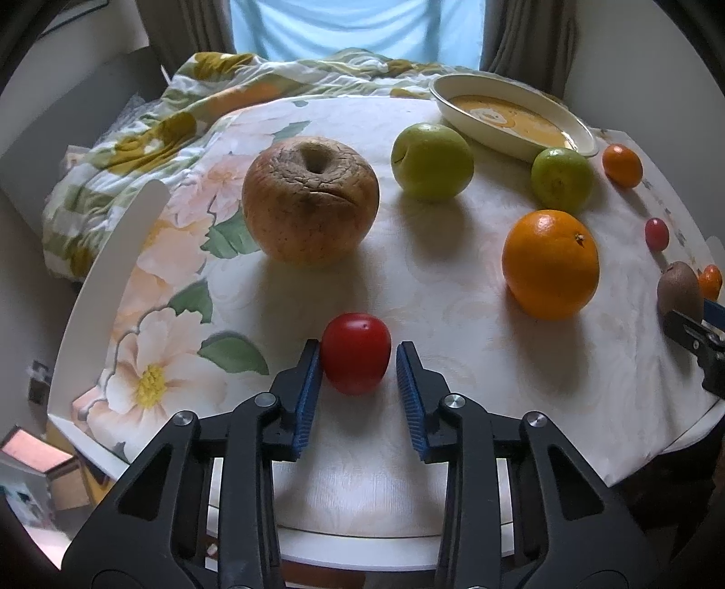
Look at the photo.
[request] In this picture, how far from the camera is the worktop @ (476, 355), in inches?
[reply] I'd estimate 4.9 inches.
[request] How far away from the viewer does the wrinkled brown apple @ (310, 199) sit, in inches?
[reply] Maybe 4.3 inches.
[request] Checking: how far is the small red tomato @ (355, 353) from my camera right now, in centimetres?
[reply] Looks like 10.2 centimetres.
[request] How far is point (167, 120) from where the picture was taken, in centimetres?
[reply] 62.5 centimetres.
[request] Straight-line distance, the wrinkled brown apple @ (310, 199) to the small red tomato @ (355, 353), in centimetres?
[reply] Estimated: 6.3 centimetres.
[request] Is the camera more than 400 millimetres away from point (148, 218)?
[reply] no
